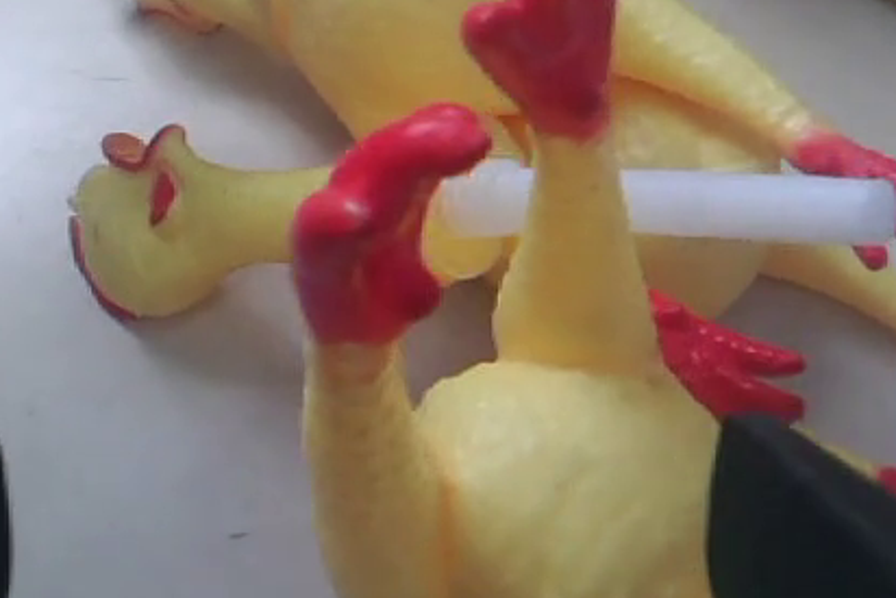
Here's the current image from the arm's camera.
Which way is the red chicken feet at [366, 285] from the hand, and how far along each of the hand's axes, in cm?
Right by 0.2 cm, then up by 1.9 cm, then forward by 1.4 cm
